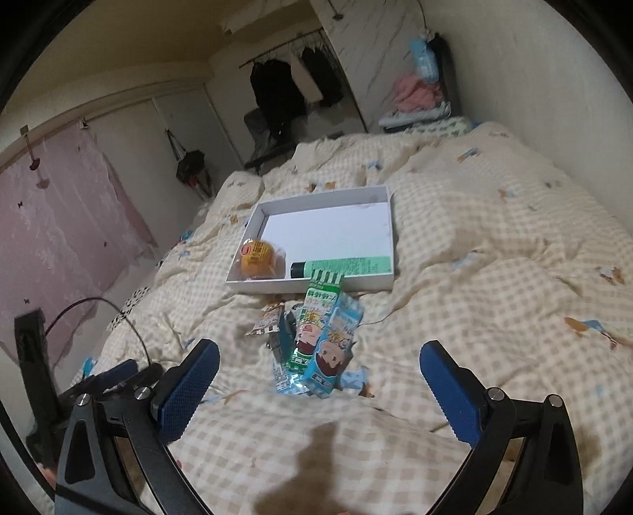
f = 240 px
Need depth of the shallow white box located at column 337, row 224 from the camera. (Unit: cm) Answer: 42.7 cm.
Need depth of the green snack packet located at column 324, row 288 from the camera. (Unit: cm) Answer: 30.4 cm.
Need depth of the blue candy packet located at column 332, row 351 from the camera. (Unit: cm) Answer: 25.5 cm.
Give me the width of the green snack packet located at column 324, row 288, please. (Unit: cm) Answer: 3.3 cm.
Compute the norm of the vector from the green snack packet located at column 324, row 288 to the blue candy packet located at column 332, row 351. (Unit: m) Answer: 0.082 m.
